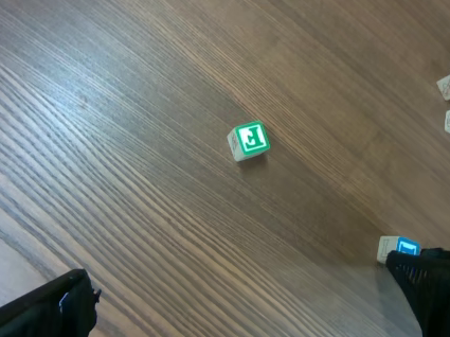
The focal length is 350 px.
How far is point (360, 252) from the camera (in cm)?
38.2
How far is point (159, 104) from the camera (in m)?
0.341
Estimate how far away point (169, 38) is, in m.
0.357
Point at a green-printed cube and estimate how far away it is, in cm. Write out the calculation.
Pixel: (247, 137)
Edge pixels: (229, 146), (266, 134)
Apparent span = √((266 - 229)² + (146 - 134)²) = 39 px
True span ≈ 3.8 cm
Depth = focal length · true span / apparent span = 350 · 3.8 / 39 = 34.1 cm
